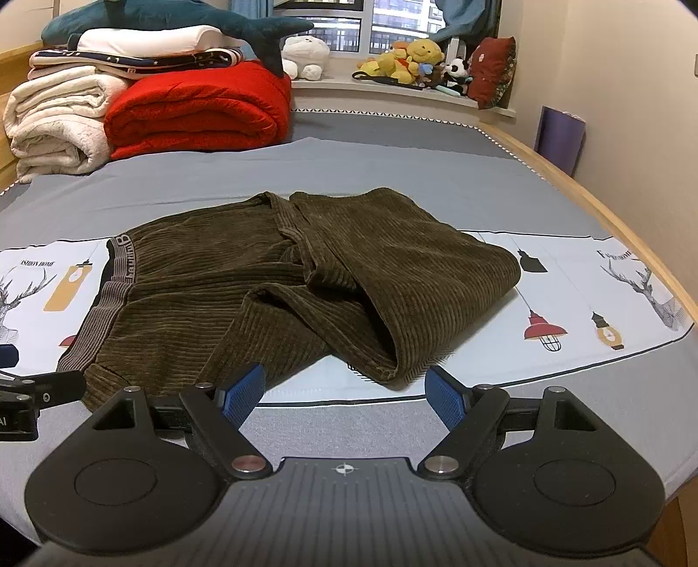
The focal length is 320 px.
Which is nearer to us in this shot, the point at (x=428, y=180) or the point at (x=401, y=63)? point at (x=428, y=180)
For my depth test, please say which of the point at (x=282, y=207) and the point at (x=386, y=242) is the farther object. point at (x=282, y=207)
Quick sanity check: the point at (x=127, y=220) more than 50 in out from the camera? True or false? False.
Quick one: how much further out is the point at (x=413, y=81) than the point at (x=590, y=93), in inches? 15.7
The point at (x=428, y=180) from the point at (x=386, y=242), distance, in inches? 15.0
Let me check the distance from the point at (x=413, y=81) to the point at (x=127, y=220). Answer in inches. 54.4
